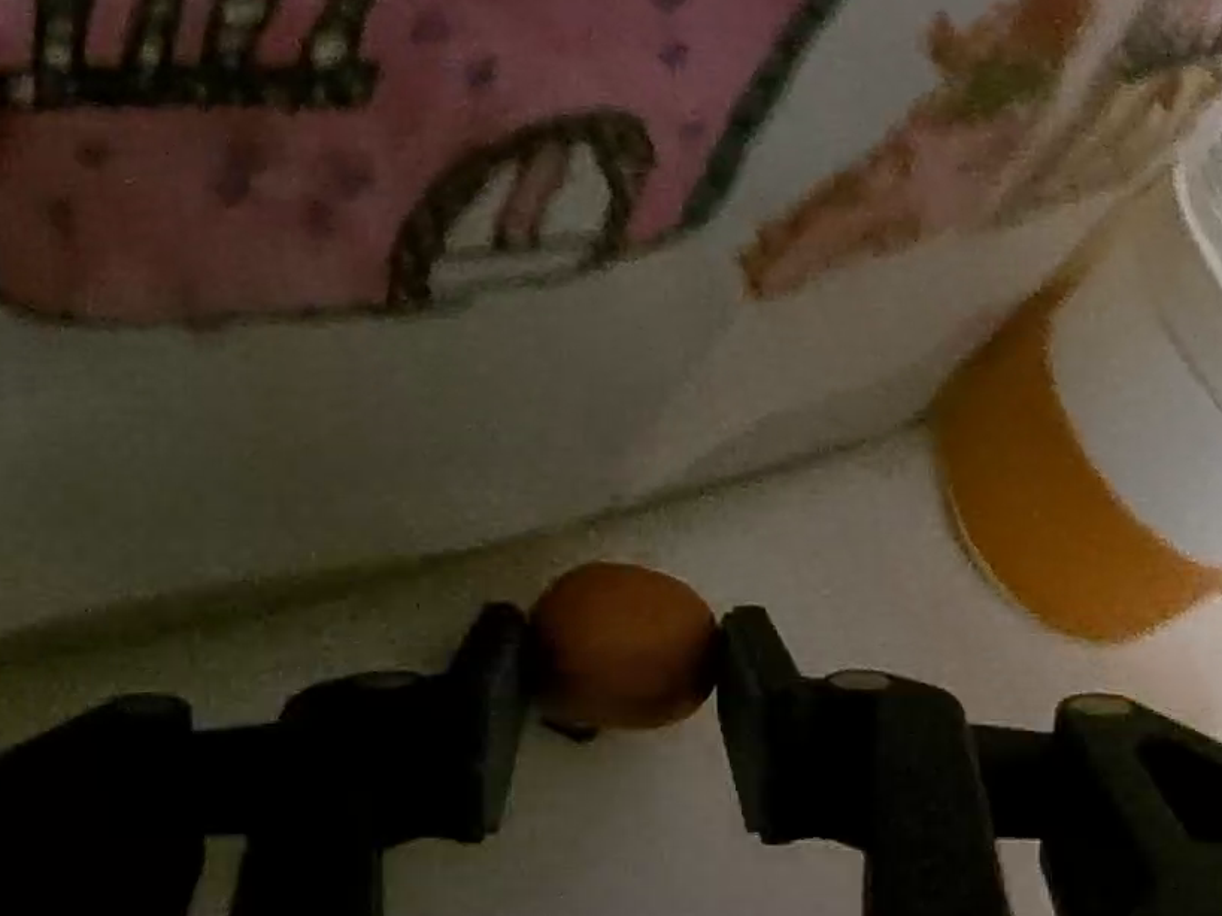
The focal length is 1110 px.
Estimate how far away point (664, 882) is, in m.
0.160
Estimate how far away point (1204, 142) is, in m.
0.203
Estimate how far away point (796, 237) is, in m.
0.123
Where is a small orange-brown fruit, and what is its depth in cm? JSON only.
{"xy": [622, 637], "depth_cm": 14.8}
